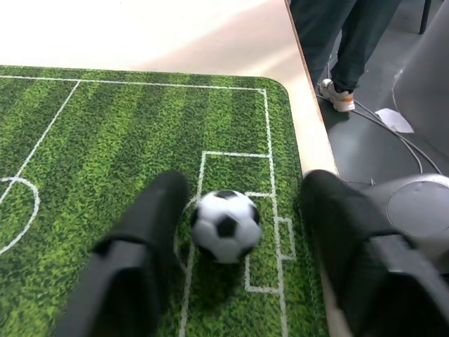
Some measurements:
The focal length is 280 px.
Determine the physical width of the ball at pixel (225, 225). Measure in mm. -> About 24 millimeters across.
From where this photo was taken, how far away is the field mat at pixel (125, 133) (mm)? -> I'd say 135 millimeters.
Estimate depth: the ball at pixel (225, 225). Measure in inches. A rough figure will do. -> It's 4 inches away.
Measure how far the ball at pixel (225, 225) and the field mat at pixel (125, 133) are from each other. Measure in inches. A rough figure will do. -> They're about 3 inches apart.
